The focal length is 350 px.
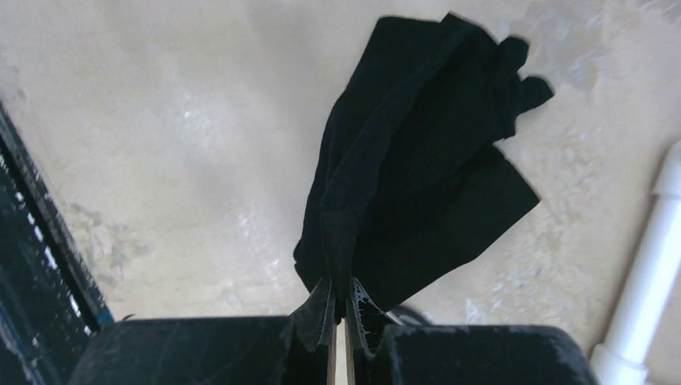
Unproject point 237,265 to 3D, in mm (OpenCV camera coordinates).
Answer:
(-92, 58, 292)

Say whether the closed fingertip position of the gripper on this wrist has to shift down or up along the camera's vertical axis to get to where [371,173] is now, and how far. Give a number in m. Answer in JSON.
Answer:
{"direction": "up", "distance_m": 0.049}

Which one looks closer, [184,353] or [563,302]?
[184,353]

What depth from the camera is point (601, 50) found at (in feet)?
0.867

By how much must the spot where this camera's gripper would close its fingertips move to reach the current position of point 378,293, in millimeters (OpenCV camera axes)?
(27, 39, 123)

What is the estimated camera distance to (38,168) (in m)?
0.290

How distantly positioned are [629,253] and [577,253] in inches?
1.61

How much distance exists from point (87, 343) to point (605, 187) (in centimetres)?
45.3

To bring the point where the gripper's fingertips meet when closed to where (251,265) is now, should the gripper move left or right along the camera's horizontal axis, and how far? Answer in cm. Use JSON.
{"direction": "left", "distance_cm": 7.7}

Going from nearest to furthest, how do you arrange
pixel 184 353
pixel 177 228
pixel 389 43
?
pixel 184 353 → pixel 389 43 → pixel 177 228

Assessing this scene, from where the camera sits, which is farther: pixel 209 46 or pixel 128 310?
pixel 128 310

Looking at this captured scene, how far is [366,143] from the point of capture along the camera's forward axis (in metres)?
0.191

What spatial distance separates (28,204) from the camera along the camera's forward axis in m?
0.291

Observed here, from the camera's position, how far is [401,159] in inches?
10.39

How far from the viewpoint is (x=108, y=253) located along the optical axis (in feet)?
0.969

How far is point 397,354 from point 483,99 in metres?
0.265

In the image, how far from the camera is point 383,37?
0.266 m

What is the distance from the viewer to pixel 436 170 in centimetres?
26.5

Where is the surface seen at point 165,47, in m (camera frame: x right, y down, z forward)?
(-0.145, -0.119, 0.276)

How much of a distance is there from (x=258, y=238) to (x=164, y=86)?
145 millimetres

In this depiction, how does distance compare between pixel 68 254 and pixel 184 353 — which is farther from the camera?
pixel 68 254

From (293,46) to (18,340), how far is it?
343 mm

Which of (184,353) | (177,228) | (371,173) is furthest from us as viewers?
(177,228)

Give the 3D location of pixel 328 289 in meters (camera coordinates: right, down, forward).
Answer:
(-0.006, 0.032, 0.120)

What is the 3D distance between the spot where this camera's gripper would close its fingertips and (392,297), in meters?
0.138

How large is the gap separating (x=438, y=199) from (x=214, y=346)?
0.254m

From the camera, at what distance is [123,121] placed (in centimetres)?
28.3
